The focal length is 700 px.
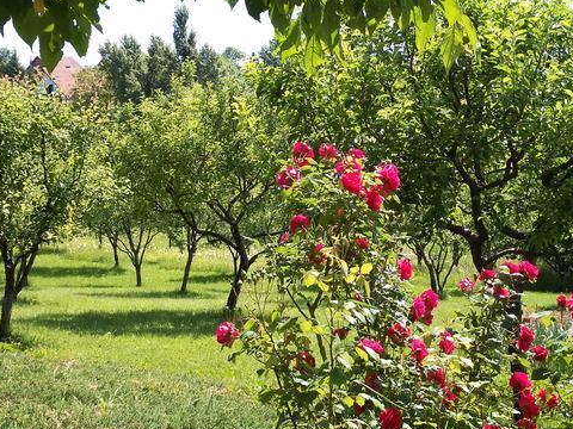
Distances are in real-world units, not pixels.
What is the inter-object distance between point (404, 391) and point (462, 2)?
681 cm

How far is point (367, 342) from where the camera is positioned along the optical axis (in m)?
3.41

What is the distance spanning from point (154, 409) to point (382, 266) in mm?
1955

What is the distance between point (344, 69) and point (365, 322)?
7388 millimetres

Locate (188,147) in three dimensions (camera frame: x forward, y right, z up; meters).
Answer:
(20.61, -2.82, 1.96)

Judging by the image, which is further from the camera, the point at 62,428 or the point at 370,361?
the point at 62,428

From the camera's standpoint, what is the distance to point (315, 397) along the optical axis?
3527 mm

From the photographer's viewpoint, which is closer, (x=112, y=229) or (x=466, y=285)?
(x=466, y=285)

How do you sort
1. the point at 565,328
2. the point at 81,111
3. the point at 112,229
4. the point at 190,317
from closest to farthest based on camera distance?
the point at 565,328
the point at 81,111
the point at 190,317
the point at 112,229

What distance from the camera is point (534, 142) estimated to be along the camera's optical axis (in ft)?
31.0

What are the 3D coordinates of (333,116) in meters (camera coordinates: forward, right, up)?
(9.87, 0.68, 1.39)

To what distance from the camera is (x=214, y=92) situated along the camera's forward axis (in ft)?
73.0

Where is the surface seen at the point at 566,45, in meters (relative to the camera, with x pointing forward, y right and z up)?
(10.04, 4.15, 2.51)

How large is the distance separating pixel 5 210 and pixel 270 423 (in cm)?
1110

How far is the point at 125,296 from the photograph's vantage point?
27.2 m

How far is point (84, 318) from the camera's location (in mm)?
19997

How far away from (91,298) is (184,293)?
3.79 metres

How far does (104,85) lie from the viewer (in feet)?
217

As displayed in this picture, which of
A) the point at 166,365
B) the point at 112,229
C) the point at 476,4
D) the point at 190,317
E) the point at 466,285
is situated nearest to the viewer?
the point at 466,285

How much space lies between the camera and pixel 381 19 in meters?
2.73

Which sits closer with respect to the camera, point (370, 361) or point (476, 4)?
point (370, 361)

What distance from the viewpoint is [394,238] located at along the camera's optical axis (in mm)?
4118

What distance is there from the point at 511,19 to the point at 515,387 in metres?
7.84
